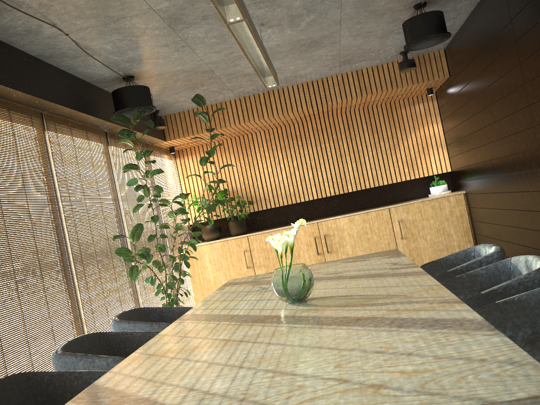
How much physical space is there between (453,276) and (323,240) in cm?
476

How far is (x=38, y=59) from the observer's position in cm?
492

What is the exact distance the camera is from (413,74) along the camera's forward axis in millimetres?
7812

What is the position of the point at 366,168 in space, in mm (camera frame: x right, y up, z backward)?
(1774, 624, -9232)

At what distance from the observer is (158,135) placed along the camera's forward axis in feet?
26.4

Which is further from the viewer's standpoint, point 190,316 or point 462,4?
point 462,4

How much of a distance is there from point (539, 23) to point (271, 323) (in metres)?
3.71

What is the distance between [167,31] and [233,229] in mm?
4509

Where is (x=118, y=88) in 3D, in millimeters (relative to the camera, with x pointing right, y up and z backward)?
(-1757, 1326, -5837)

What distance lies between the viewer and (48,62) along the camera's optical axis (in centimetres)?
508

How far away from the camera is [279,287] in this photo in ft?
10.8

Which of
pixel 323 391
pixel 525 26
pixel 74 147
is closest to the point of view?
pixel 323 391

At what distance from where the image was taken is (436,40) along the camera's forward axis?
549 cm

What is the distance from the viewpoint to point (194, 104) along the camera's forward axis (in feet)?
26.2

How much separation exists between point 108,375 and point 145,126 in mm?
5559

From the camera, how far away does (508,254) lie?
6.68 meters

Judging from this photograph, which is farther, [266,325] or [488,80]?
[488,80]

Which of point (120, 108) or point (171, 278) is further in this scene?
point (171, 278)

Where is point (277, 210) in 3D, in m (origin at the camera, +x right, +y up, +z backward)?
(0.14, -0.16, -9.45)

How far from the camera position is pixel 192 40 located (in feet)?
17.4

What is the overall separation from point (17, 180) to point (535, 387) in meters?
4.48

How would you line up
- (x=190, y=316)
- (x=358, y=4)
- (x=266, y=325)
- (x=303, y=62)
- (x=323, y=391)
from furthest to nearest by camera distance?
(x=303, y=62) → (x=358, y=4) → (x=190, y=316) → (x=266, y=325) → (x=323, y=391)

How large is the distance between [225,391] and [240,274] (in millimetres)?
6873
